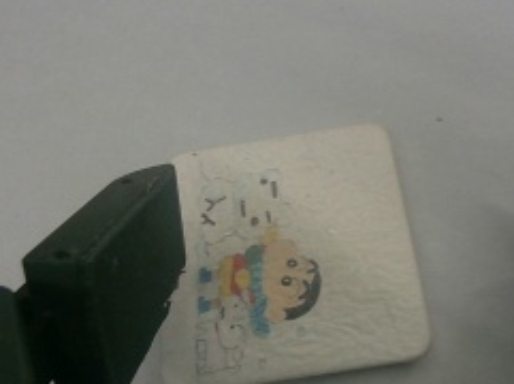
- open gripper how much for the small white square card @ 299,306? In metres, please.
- about 0.051 metres
